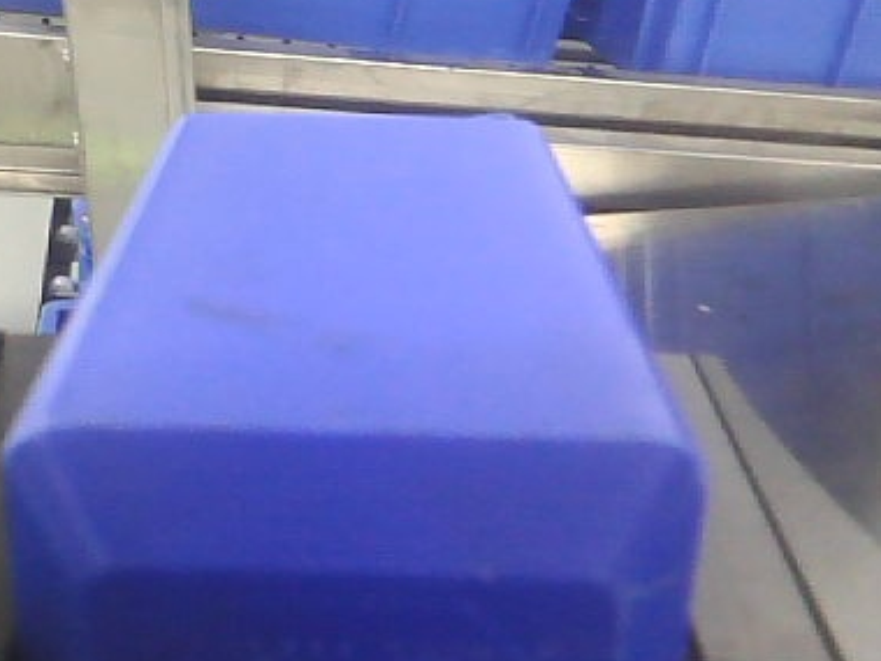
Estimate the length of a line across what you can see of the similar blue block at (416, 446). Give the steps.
True span ≈ 4.0 cm
Opposite edges: (8, 446), (694, 446)
Apparent span = 694 − 8 = 686 px
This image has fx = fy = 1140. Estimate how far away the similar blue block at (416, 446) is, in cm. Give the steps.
Distance = focal length × true span ÷ apparent span = 1140 × 4.0 ÷ 686 = 6.6 cm
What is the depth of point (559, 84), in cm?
69.0
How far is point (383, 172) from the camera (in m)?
0.107
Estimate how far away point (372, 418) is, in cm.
6.9
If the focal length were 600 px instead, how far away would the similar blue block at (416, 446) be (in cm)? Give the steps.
Distance = focal length × true span ÷ apparent span = 600 × 4.0 ÷ 686 = 3.5 cm
